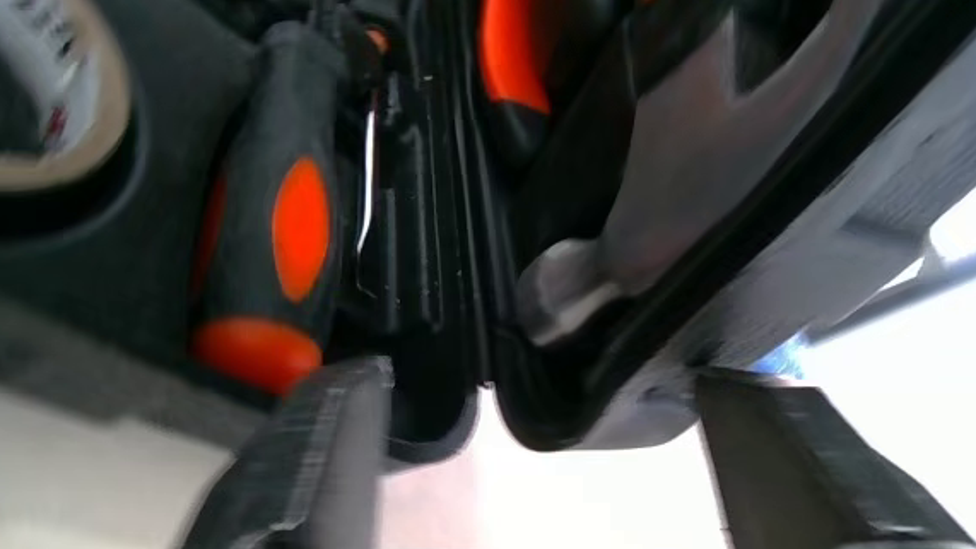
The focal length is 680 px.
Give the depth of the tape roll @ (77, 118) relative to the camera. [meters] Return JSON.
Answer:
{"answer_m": 0.124}
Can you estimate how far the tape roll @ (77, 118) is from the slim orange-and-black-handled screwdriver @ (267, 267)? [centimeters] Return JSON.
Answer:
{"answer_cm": 4.3}
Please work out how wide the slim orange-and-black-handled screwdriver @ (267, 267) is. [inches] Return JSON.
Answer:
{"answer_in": 1.0}
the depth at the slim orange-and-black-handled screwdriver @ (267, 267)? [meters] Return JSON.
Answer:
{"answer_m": 0.133}
